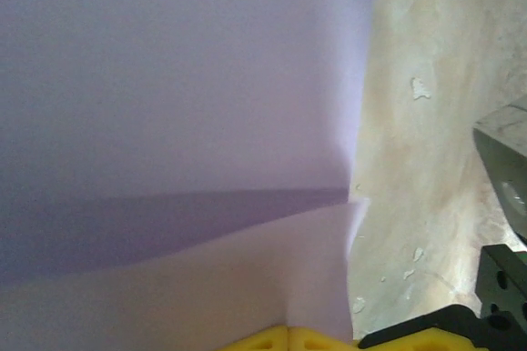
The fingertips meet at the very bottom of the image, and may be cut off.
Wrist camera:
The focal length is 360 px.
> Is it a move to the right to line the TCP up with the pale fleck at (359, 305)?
yes
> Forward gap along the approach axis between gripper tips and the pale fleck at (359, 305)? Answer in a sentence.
The forward offset of the pale fleck at (359, 305) from the gripper's fingertips along the approach axis is 3.2 centimeters.
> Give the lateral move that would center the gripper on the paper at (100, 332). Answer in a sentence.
The sideways correction needed to align the end effector with the paper at (100, 332) is 3.1 centimeters left.
